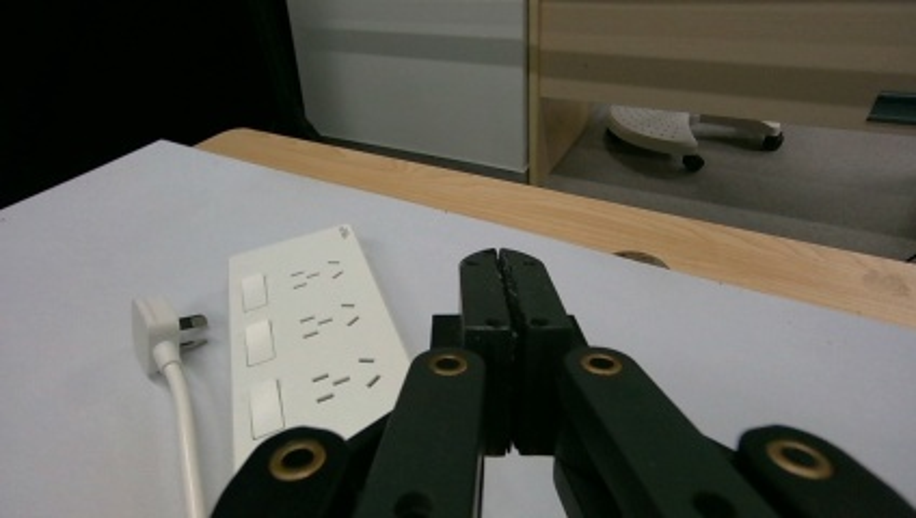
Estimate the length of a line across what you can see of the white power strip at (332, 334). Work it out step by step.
Physical size ≈ 8.3 cm
Endpoints: (231, 362), (389, 319)
Size in the image = √((389 - 231)² + (362 - 319)²) = 164 px
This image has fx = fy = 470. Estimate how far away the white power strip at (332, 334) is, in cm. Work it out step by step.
Depth = focal length · physical size / size in the image = 470 · 8.3 / 164 = 23.8 cm
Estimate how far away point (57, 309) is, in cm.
32.2
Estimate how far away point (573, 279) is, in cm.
30.3
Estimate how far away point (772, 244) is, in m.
0.342
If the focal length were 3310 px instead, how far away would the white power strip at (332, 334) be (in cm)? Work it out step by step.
Depth = focal length · physical size / size in the image = 3310 · 8.3 / 164 = 167.5 cm
